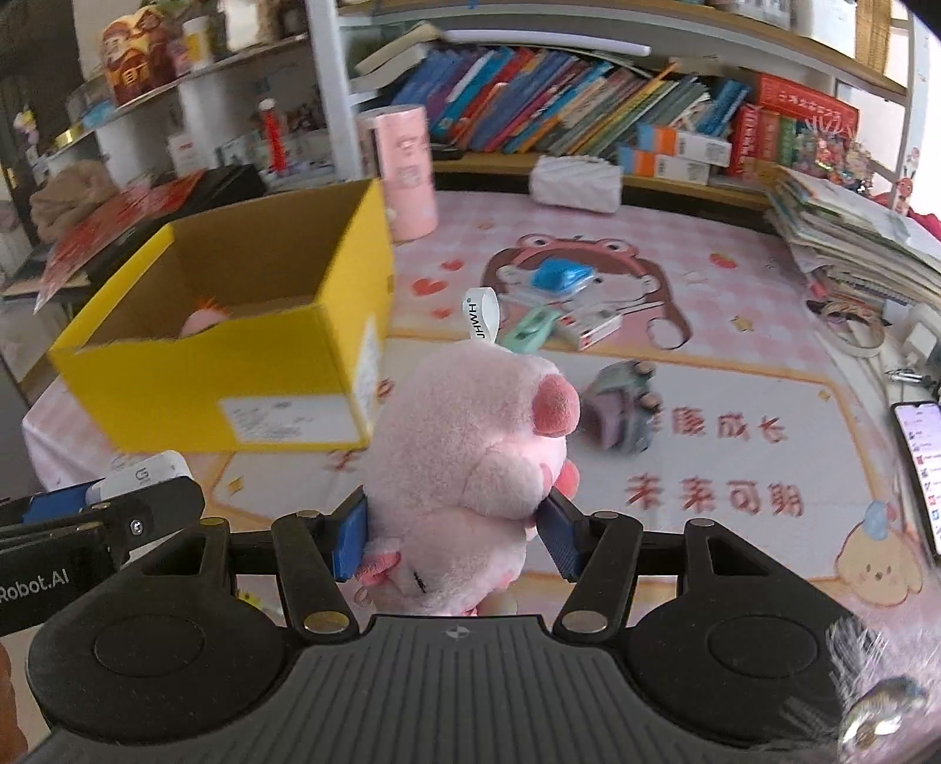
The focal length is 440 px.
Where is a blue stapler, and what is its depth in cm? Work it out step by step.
Pixel: (561, 276)
Edge pixels: (534, 269), (586, 286)
Span in pixels = √((586 - 534)² + (286 - 269)²) = 55 px
Real span ≈ 5.3 cm
Depth = focal length × real span / span in pixels = 440 × 5.3 / 55 = 42.4 cm
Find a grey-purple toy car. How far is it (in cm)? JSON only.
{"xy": [619, 404], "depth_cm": 26.0}
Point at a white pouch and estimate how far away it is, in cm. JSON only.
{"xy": [576, 181], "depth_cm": 52.2}
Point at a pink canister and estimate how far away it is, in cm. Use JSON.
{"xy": [404, 170], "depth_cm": 45.5}
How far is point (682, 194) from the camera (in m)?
0.56
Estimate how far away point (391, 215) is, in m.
0.49
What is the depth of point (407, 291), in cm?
43.5
